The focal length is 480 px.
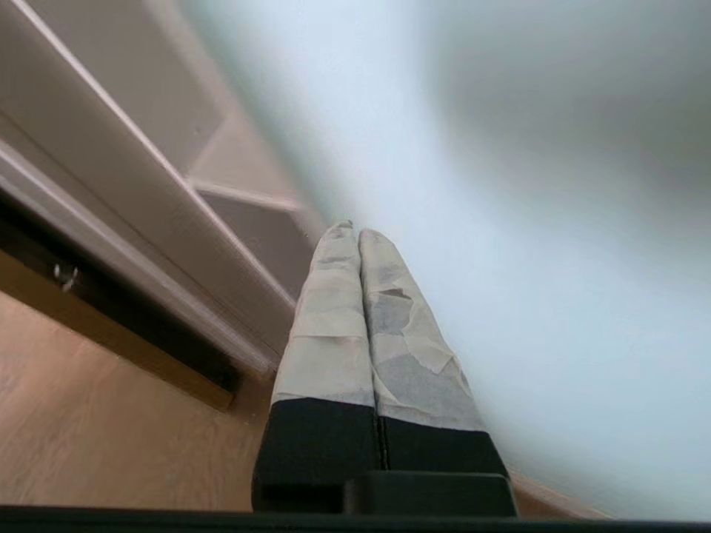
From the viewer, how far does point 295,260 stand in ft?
2.727

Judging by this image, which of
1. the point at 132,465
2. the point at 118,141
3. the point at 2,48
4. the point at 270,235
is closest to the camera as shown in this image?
the point at 2,48

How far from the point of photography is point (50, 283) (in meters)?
0.609

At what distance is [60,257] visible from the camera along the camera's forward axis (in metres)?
0.681

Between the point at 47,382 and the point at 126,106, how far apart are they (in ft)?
3.407

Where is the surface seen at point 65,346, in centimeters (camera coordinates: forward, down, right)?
(126.8, 22.4, -81.4)

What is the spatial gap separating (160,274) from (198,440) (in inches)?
20.21

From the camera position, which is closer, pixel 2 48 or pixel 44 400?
pixel 2 48

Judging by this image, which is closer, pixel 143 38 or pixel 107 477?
pixel 143 38

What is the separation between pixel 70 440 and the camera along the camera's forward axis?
1.093 meters

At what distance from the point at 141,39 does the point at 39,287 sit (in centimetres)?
35.0

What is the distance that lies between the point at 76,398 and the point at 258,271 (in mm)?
738

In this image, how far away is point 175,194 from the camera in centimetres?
61.8

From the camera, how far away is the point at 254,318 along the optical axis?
814 millimetres

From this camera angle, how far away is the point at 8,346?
1.352 m

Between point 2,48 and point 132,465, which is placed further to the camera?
point 132,465

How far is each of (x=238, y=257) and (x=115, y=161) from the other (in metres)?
0.257

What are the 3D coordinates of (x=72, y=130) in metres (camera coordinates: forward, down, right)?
(0.488, -0.147, -0.305)

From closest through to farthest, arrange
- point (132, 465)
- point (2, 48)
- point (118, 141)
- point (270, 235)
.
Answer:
point (2, 48) < point (118, 141) < point (270, 235) < point (132, 465)

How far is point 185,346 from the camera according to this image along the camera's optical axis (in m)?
0.905

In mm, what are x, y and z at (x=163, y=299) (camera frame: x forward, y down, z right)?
(719, 51, -299)

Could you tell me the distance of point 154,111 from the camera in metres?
0.547

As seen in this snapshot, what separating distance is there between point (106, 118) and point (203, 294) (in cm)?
28.0
